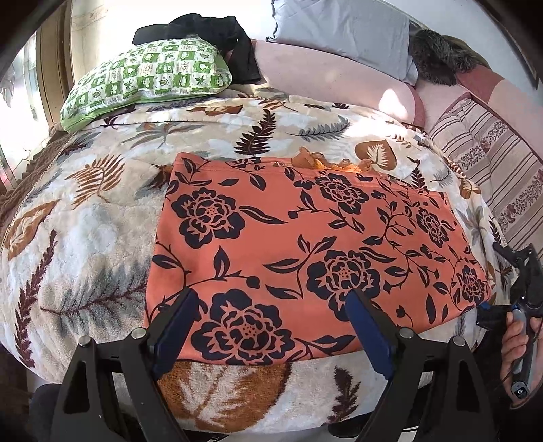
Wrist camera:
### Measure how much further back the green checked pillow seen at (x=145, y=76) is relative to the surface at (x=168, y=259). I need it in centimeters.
15.7 cm

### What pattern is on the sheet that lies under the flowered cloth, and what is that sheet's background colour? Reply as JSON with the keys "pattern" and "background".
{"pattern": "leaves", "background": "cream"}

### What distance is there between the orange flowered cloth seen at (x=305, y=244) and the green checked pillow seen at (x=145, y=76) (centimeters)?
53.2 cm

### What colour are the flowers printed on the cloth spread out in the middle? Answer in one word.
Black

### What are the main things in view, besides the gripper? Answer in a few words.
Bed, pillows, patterned cloth, dark garment

